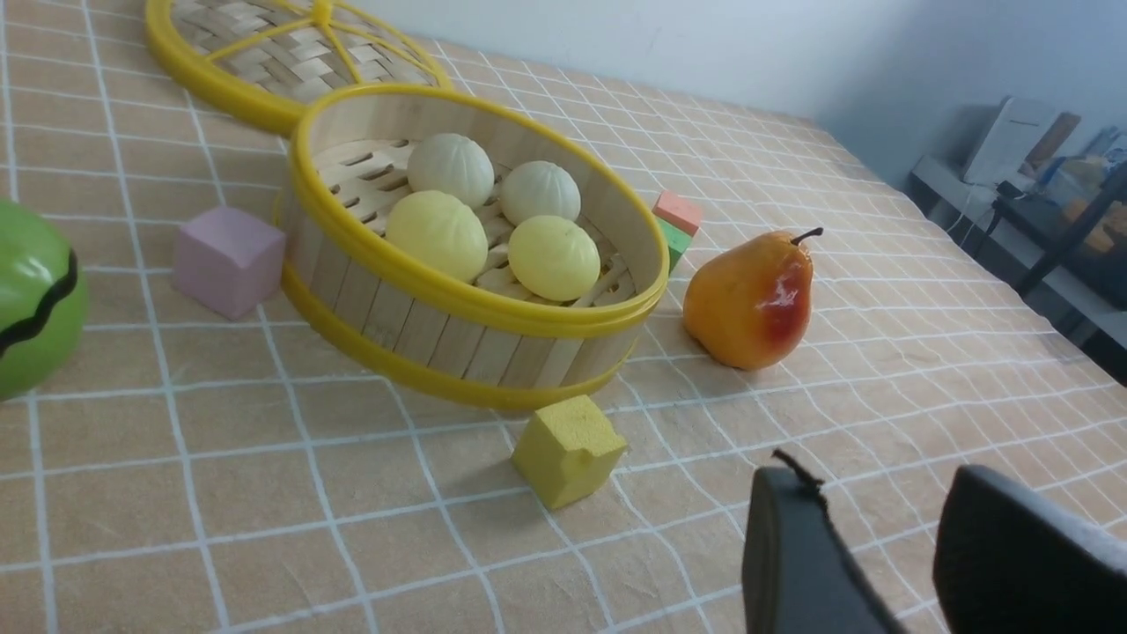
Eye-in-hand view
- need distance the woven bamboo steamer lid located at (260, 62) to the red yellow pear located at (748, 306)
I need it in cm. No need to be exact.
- 36 cm
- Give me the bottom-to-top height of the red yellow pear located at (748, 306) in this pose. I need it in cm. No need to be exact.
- 8 cm
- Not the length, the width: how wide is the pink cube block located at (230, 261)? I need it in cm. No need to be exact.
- 5 cm
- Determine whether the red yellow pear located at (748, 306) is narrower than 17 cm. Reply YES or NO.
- YES
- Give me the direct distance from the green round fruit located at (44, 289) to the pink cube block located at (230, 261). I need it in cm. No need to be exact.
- 9 cm
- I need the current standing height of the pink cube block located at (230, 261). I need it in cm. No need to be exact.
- 3 cm
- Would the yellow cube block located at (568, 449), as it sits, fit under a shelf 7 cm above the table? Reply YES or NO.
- YES
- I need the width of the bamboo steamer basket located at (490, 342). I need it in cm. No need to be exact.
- 20 cm
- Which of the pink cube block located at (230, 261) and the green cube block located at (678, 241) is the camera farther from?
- the green cube block
